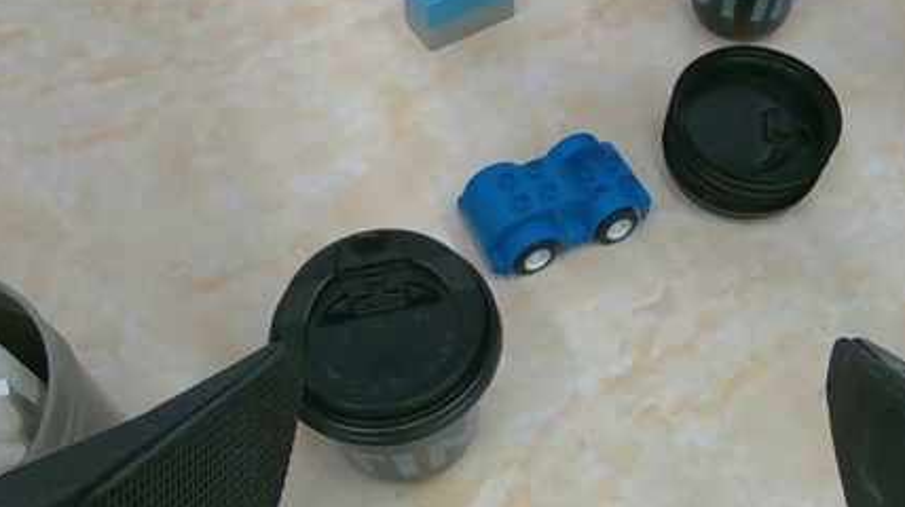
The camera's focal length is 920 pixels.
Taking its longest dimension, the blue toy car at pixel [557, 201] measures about 9.4 cm.
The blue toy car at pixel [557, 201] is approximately 4.9 cm in width.
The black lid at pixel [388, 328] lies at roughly 35.0 cm from the camera.
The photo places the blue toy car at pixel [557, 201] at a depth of 47.1 cm.
